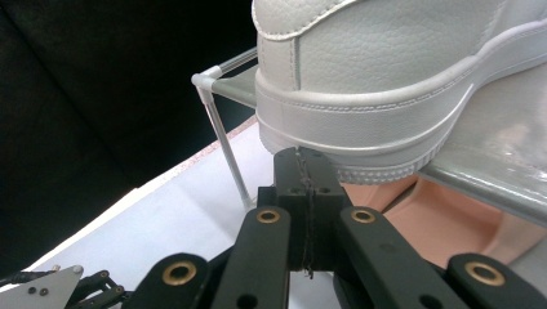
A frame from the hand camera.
- Is the spot at x=124, y=193 less than 500 mm from the camera?
= no
- Which has the larger depth value, the spot at x=419, y=283 or the spot at x=285, y=213?
= spot at x=285, y=213
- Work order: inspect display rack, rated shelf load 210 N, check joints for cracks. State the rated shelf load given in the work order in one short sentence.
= The rated shelf load is 210 N.
- Depth to the shoe @ x=387, y=71, please. Report lengths in mm. Leave out the unit.
= 83
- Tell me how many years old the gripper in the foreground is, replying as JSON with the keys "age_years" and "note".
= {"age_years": null, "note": "The gripper's age can't be told from the photo."}
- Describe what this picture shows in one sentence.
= A black gripper is in front of a white shoe sitting on a clear shelf of a small rack, with something pinkish underneath.
- How far into the scene is the spot at x=29, y=35, counting from the camera, in mm? Leave out the unit.
= 846
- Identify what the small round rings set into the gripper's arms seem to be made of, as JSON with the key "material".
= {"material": "metal, possibly brass"}
